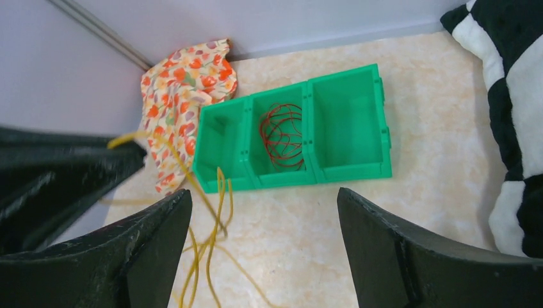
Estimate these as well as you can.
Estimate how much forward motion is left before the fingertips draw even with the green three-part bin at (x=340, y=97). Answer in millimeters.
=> 344 millimeters.
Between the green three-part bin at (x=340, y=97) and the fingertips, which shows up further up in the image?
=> In the image, the green three-part bin at (x=340, y=97) appears further up.
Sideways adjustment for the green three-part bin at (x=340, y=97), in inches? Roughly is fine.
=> Something like 5 inches to the right.
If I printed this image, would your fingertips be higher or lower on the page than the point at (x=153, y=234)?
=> The fingertips are higher in the image.
